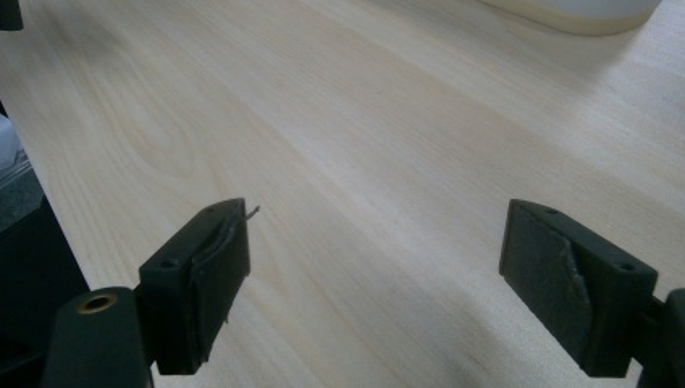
What's the distance from my viewpoint to the surface at (x=632, y=49)? Answer: 17.5 cm, roughly.
From the camera's viewpoint, is the surface at (x=622, y=138) closer in than the surface at (x=542, y=220)? Answer: no
farther from camera: the surface at (x=364, y=21) or the surface at (x=606, y=112)? Answer: The surface at (x=364, y=21) is farther.
